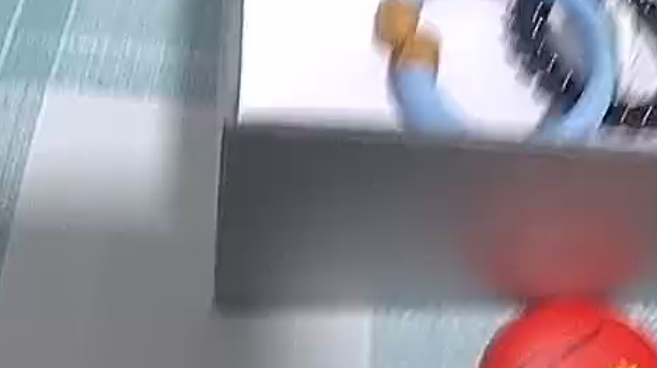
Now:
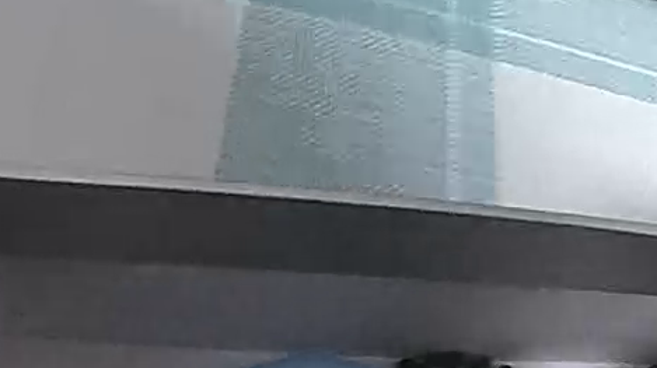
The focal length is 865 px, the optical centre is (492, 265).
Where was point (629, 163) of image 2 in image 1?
out of view
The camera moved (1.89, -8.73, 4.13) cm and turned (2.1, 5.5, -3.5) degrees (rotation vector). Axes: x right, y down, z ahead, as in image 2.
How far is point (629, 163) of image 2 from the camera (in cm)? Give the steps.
In image 1: out of view, so can't triangulate
Depth by eye ~ 24.1 cm
